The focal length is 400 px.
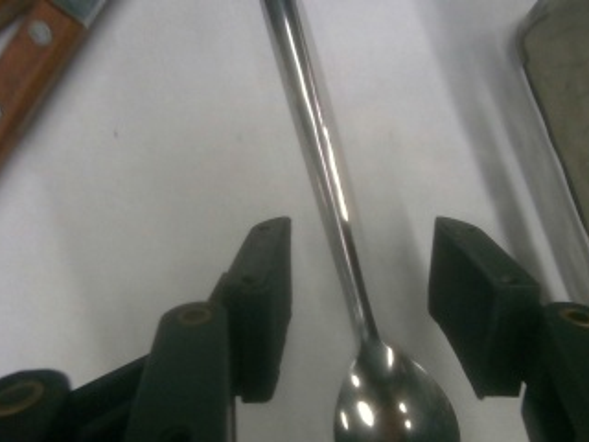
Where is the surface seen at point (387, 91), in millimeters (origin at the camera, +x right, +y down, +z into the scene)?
(30, -41, 124)

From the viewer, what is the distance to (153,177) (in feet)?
0.431

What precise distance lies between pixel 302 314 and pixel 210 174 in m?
0.053

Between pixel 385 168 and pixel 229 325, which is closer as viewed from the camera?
pixel 229 325

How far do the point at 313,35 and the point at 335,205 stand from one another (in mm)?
54

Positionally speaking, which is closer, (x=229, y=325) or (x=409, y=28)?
(x=229, y=325)

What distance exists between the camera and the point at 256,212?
128 mm

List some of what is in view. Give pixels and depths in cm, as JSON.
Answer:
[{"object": "spoon", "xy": [328, 175], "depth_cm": 12.6}]

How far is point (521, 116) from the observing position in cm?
12.0

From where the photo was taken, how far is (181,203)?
0.130 m

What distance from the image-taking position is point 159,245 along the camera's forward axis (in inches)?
5.15

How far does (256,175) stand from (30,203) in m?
0.074

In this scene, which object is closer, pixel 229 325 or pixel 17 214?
pixel 229 325

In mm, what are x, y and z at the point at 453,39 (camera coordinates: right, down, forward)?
(50, -57, 122)

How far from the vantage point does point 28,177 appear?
5.33 inches

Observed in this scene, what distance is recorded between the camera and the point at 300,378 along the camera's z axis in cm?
12.6

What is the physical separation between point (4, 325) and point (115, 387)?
96 millimetres

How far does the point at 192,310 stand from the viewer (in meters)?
0.070
